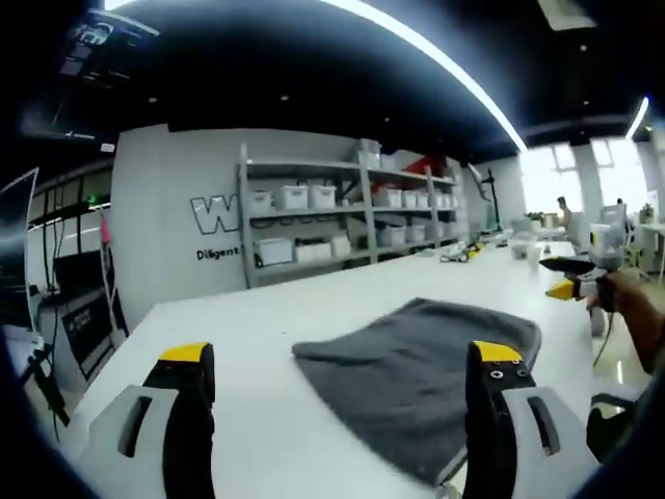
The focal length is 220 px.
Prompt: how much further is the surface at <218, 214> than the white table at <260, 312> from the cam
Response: About 170.1 cm

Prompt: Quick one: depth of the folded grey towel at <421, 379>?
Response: About 24.9 cm

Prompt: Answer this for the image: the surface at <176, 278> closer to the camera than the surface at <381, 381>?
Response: No

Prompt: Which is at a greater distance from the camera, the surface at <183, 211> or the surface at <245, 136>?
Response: The surface at <245, 136>

